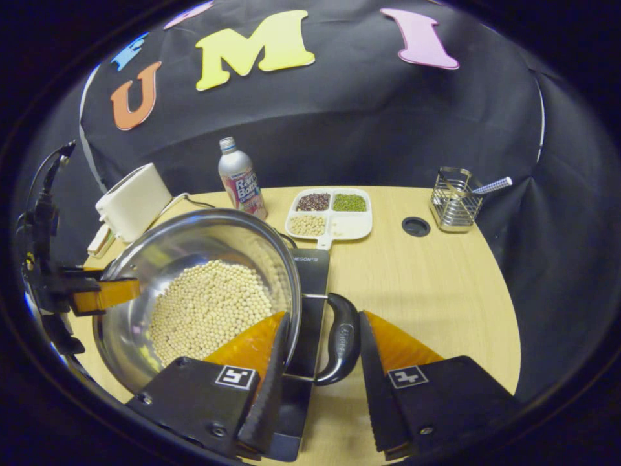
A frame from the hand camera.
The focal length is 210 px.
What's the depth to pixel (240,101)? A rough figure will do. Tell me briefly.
Measured from the camera, pixel (240,101) is 420 mm away.

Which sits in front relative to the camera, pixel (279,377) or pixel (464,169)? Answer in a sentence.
Checking pixel (279,377) against pixel (464,169), the one with less depth is pixel (279,377).

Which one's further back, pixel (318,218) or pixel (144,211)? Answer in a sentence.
In terms of distance to the camera, between pixel (318,218) and pixel (144,211) the larger belongs to pixel (144,211).

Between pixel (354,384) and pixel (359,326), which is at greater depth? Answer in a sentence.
Between pixel (354,384) and pixel (359,326), the object deeper in the scene is pixel (354,384).

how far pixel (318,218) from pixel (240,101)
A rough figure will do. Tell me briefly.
The Euclidean distance from pixel (318,218) to pixel (240,101) measures 415 mm.

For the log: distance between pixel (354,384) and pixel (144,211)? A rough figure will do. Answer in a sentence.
The direct distance between pixel (354,384) and pixel (144,211) works out to 649 mm.

